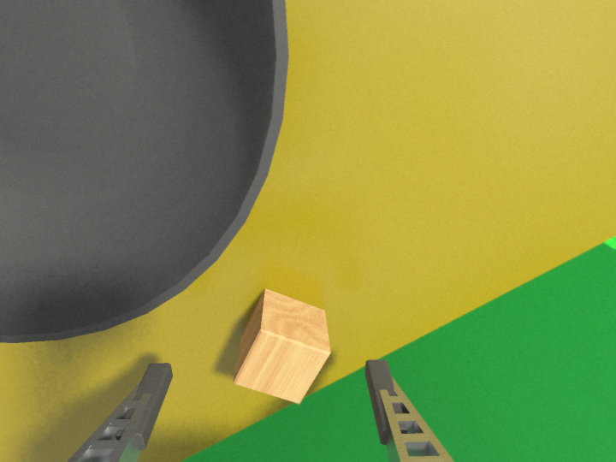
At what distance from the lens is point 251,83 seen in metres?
0.11

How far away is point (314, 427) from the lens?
60.3 centimetres

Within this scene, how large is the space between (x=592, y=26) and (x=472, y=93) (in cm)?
4.6

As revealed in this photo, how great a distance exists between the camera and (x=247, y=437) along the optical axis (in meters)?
0.67

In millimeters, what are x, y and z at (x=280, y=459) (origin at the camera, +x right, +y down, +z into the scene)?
(-43, 355, 592)

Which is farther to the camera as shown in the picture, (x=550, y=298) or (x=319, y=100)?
(x=550, y=298)

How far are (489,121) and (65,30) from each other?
155 millimetres

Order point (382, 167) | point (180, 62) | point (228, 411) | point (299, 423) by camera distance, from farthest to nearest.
point (299, 423) → point (228, 411) → point (382, 167) → point (180, 62)

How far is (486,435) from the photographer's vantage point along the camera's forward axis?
1.471ft

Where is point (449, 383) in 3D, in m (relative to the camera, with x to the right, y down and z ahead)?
(0.197, 0.212, 0.528)

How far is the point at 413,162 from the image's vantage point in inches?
6.05

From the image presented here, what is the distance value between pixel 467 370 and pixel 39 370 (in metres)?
0.51

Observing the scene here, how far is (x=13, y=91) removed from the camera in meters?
0.13

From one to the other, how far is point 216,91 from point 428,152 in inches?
3.30

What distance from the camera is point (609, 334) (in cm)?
45.8

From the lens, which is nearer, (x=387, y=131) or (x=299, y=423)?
(x=387, y=131)

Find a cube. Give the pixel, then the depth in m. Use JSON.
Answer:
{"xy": [282, 347], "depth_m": 0.150}

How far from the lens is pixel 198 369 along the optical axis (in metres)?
0.19
